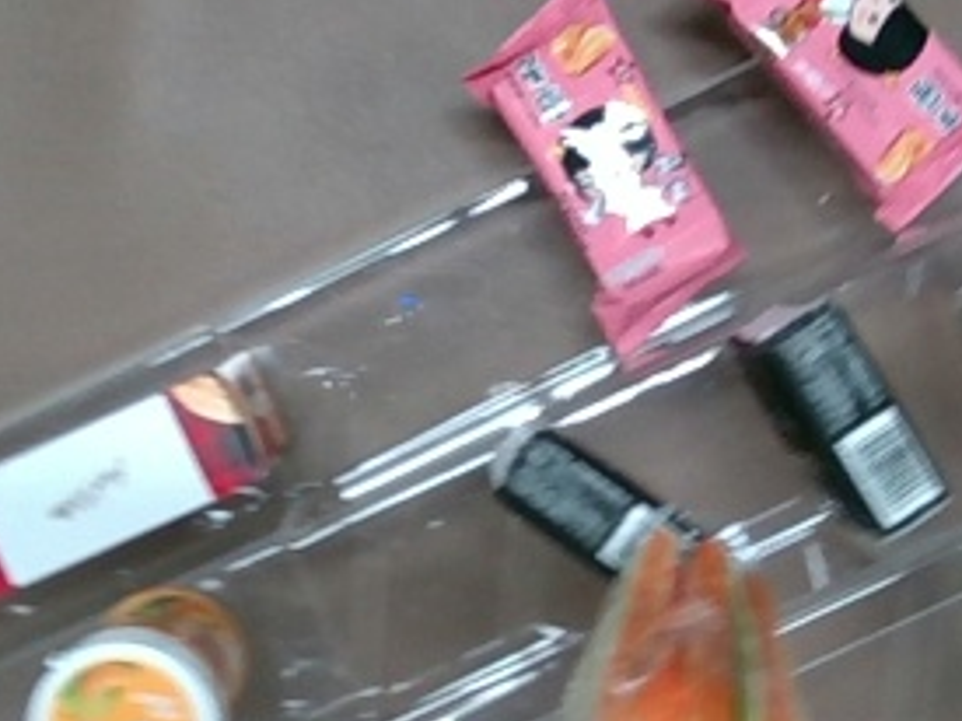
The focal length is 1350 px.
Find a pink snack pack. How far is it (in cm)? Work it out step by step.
Pixel: (862, 64)
Edges: (791, 94), (900, 1)
Apparent span = √((900 - 791)² + (94 - 1)²) = 143 px
Real span ≈ 5.0 cm
Depth = focal length · real span / apparent span = 1350 · 5.0 / 143 = 47.2 cm
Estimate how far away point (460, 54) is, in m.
0.538
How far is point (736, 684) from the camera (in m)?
0.349
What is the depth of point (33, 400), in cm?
55.4
